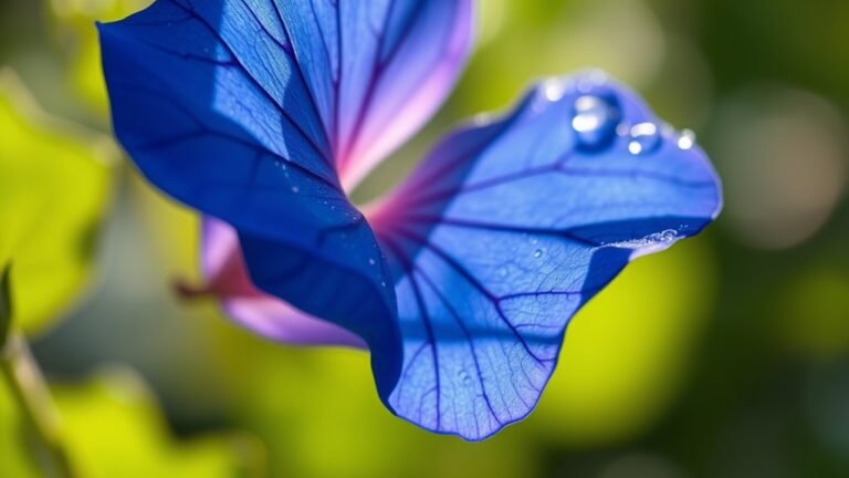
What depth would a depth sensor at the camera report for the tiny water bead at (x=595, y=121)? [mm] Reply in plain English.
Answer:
The photo places the tiny water bead at (x=595, y=121) at a depth of 177 millimetres.
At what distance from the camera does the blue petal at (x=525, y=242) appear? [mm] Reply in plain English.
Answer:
The photo places the blue petal at (x=525, y=242) at a depth of 162 millimetres.
